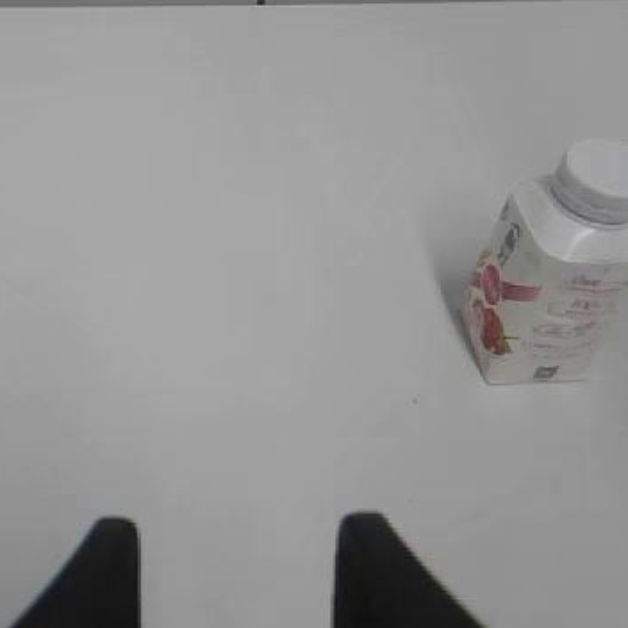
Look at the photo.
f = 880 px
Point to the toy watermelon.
This image doesn't seem to have a toy watermelon in it.
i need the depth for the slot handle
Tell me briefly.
There isn't a slot handle in this view.
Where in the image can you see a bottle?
(553,298)
